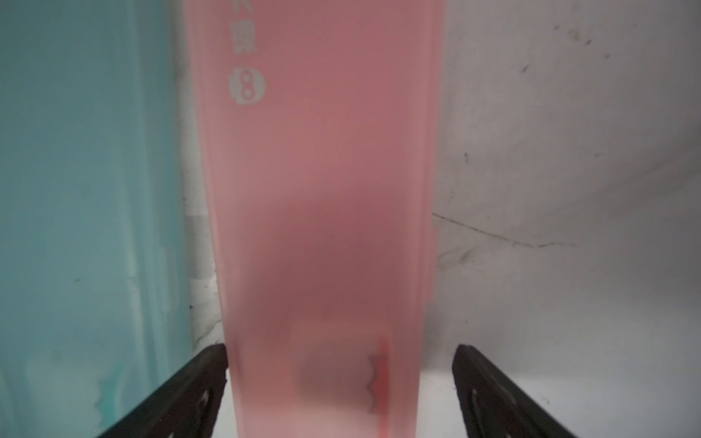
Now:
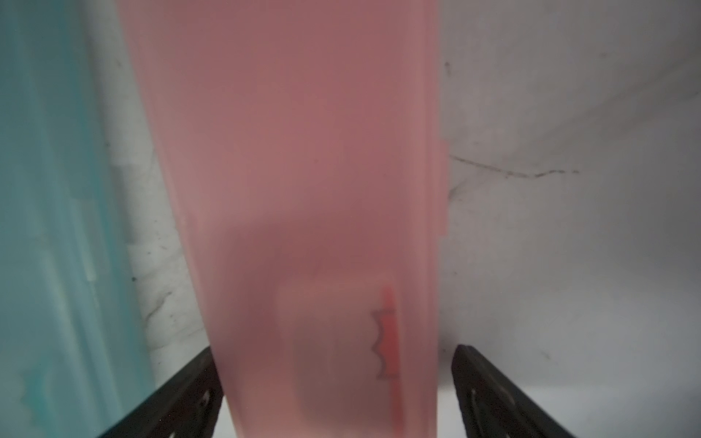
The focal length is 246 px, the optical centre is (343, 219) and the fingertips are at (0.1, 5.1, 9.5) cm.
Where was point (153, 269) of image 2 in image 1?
[208, 300]
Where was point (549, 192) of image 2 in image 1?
[550, 259]
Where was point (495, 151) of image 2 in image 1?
[503, 224]
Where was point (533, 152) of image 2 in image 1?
[536, 226]
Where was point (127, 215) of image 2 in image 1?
[192, 255]
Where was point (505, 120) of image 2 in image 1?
[512, 200]
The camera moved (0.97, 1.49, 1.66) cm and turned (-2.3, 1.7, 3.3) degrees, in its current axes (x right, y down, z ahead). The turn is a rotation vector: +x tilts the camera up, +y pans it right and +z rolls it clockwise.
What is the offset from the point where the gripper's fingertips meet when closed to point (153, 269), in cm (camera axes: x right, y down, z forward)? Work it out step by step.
Same point in image 1: (208, 300)
Lens distortion: small
Without the rotation = (208, 300) rotated by (2.3, -1.7, -3.3) degrees = (205, 298)
Parallax in x = 205 - 153 = 52 px
Pixels from centre = 205 - 343 = -138 px
Depth = (focal length * move right - pixels from centre * move ahead) / parallax = (246 * 0.97 - (-138) * 1.66) / 52 = (238.62 - (-229.08)) / 52 = 467.7 / 52 = 9.0 cm
Right of the camera = (x - centre x) * depth / focal length = (153 - 343) * 9.0 / 246 = -7.0 cm
Down from the camera = (y - centre y) * depth / focal length = (269 - 219) * 9.0 / 246 = 1.8 cm
From the fingertips = (right, down, depth) - fingertips = (-7.0, 1.8, 9.0) - (0.1, 5.1, 9.5) = (-7.1, -3.3, -0.5) cm
Between the fingers? no
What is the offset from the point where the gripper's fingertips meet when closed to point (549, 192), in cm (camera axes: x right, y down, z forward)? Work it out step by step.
Same point in image 1: (550, 259)
Lens distortion: small, but non-square pixels can throw off triangulation
Depth ~ 8.2 cm
Right of the camera = (x - centre x) * depth / focal length = (549 - 343) * 8.2 / 246 = 6.9 cm
Down from the camera = (y - centre y) * depth / focal length = (192 - 219) * 8.2 / 246 = -0.9 cm
From the fingertips = (right, down, depth) - fingertips = (6.9, -0.9, 8.2) - (0.1, 5.1, 9.5) = (6.8, -6.0, -1.3) cm
Between the fingers? no
